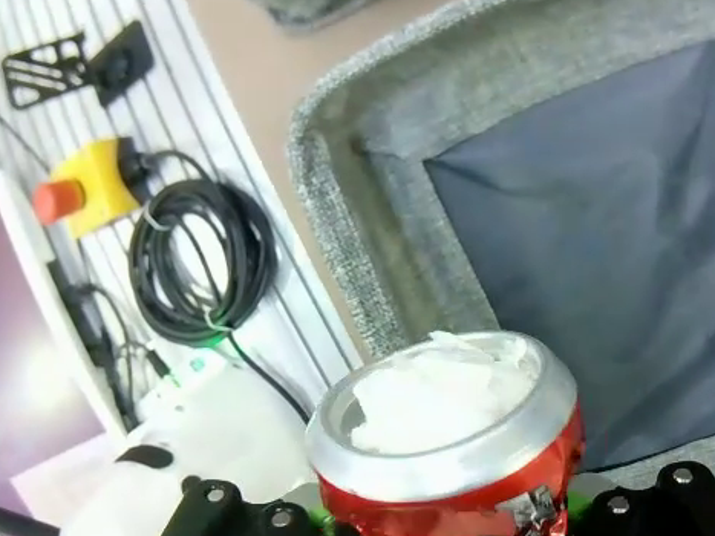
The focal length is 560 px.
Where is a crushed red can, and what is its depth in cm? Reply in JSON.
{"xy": [466, 516], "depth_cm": 9.3}
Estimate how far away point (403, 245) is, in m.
0.28
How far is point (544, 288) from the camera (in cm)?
27.8
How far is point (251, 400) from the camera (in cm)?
46.2
